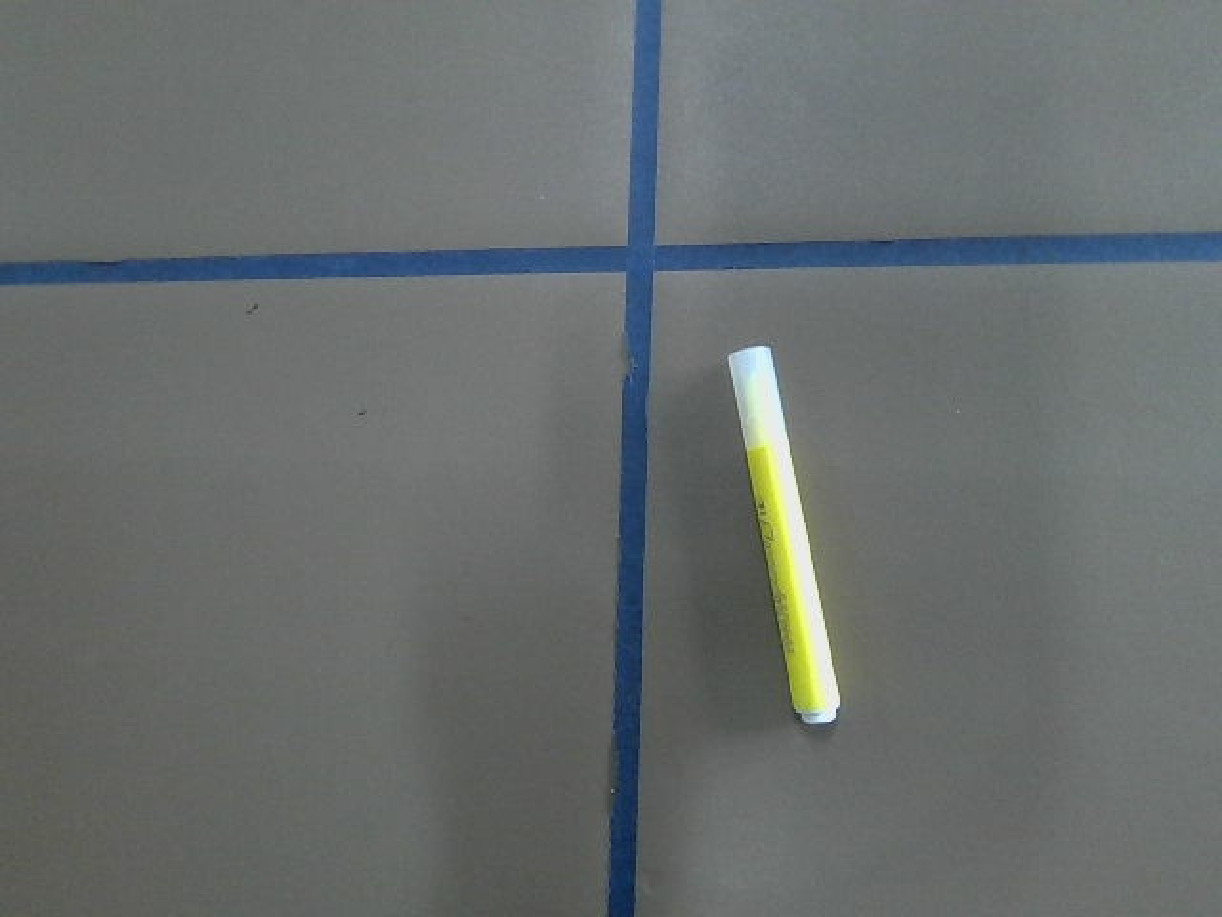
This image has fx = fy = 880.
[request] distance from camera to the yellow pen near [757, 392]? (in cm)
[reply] About 31.5 centimeters.
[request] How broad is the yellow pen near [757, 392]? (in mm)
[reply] About 16 millimeters.
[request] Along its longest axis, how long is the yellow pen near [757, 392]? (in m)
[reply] About 0.133 meters.
